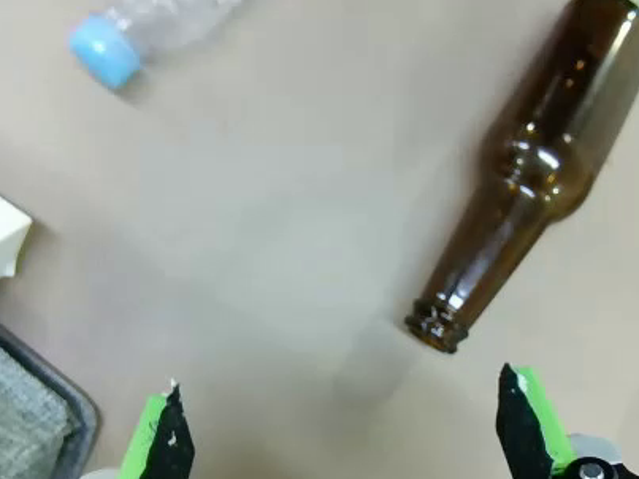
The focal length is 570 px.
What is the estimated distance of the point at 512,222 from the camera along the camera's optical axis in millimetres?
226

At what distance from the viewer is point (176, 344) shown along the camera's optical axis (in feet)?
0.80

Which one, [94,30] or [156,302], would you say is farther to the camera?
[156,302]

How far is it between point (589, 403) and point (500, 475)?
59 millimetres

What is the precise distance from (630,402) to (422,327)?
0.14m

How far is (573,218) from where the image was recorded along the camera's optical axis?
275mm

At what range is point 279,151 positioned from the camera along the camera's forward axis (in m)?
0.26

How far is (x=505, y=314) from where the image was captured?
264 mm

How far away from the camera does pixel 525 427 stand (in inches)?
4.77

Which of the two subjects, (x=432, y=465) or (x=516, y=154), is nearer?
(x=516, y=154)

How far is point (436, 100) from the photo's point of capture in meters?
0.27

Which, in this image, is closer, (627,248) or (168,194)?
(168,194)

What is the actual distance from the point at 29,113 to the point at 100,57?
0.06m

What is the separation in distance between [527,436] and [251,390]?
0.487 feet

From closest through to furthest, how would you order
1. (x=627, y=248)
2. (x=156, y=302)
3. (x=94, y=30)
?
(x=94, y=30) → (x=156, y=302) → (x=627, y=248)

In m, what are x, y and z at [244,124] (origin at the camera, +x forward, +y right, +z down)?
(0.260, -0.034, -0.053)

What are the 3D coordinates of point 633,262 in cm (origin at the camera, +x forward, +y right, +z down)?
(27.7, 16.7, 1.1)

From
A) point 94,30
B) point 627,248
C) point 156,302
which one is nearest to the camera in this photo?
point 94,30

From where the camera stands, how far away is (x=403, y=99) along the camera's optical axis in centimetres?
27.1

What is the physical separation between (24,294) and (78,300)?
0.088 feet

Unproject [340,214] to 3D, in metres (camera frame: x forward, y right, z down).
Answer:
(0.260, 0.009, -0.011)

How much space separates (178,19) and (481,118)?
15.1 cm

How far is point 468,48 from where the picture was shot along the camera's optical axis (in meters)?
0.28
